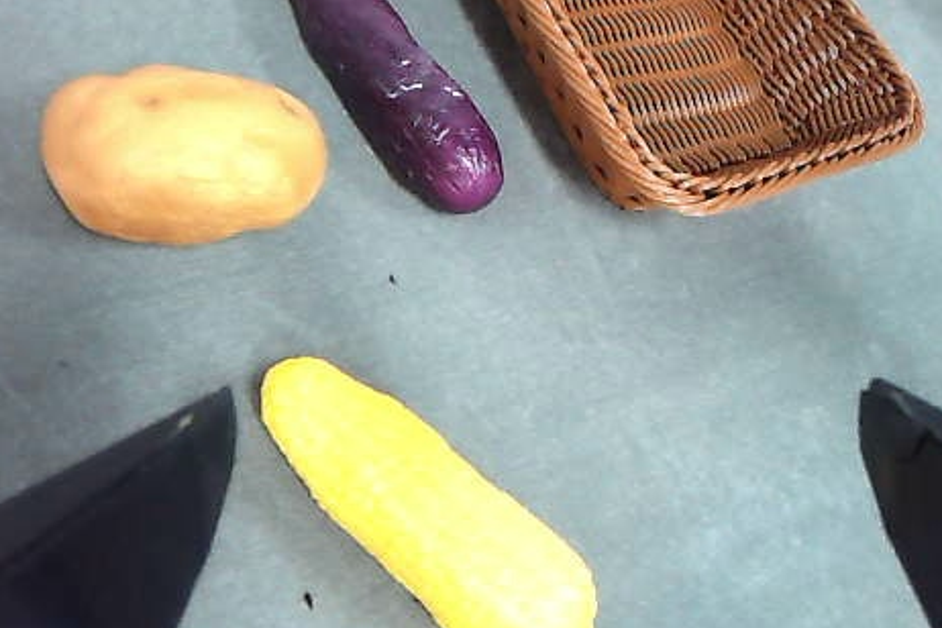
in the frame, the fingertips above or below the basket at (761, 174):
below
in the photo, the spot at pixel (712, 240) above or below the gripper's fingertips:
above
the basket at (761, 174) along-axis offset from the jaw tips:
0.254 m
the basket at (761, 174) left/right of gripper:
right
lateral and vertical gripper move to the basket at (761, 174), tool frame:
0.087 m right, 0.042 m down
